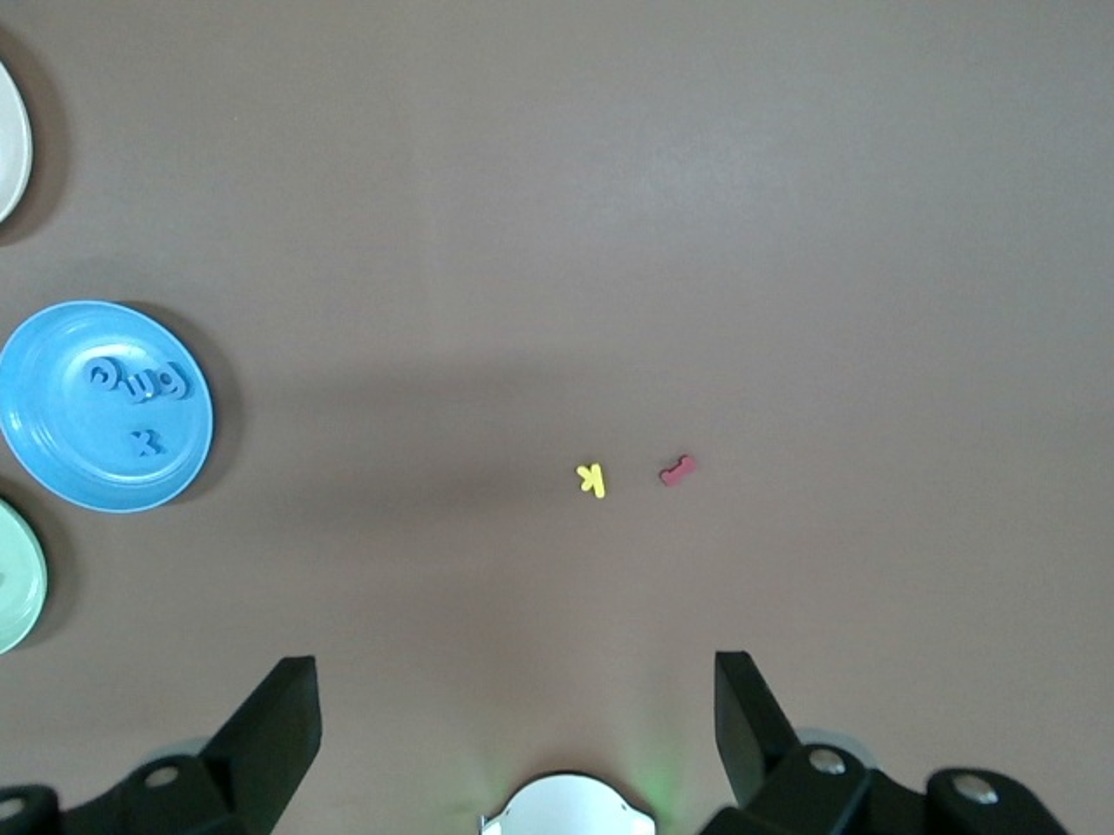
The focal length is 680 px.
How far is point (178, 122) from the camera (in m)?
0.58
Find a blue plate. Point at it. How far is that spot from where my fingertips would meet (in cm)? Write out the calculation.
Where the fingertips would meet: at (516, 665), depth ≈ 16.4 cm
Blue plate: at (107, 407), depth ≈ 62.6 cm
Ahead = object depth − fingertip depth = 62.6 − 16.4 = 46.2 cm
Right of the fingertips ≈ -41.5 cm
Down from the fingertips ≈ -7.1 cm
Distance = √(ahead² + right² + down²) = √(46.2² + (-41.5)² + (-7.1)²) = 62.5 cm
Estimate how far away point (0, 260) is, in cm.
60.5
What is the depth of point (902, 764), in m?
0.71
